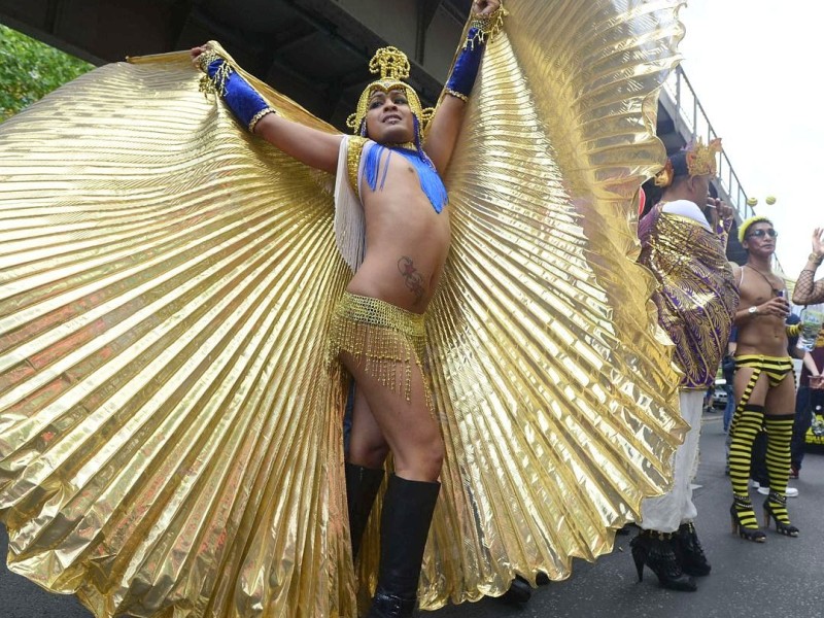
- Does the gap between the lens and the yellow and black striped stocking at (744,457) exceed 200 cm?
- Yes.
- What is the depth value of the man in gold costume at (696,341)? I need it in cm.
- The man in gold costume at (696,341) sits about 320.0 cm away.
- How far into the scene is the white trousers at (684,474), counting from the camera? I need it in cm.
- Depth: 305.5 cm.
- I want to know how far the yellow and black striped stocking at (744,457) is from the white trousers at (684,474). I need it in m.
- Just about 1.132 m.
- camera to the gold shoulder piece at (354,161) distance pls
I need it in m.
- 2.325 m or so.
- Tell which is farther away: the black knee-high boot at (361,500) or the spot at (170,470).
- It would be the black knee-high boot at (361,500).
